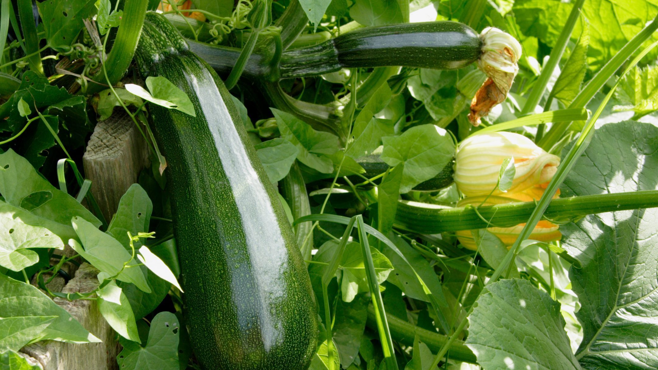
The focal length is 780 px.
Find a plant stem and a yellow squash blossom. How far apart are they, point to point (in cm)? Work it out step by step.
Plant stem: at (521, 211), depth: about 58.5 cm
Yellow squash blossom: at (486, 176), depth: about 61.9 cm
Gap in the image plane: about 3.5 cm
Depth gap = 61.9 - 58.5 = 3.4 cm
Straight-line distance = sqrt(gap in the image plane^2 + depth gap^2) = sqrt(3.5^2 + 3.4^2) = 4.9 cm
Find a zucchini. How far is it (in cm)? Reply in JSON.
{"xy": [227, 232], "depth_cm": 49.0}
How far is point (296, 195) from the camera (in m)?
0.599
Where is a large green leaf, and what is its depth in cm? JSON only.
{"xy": [153, 369], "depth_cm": 46.1}
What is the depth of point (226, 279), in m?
0.482
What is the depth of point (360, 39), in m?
0.613
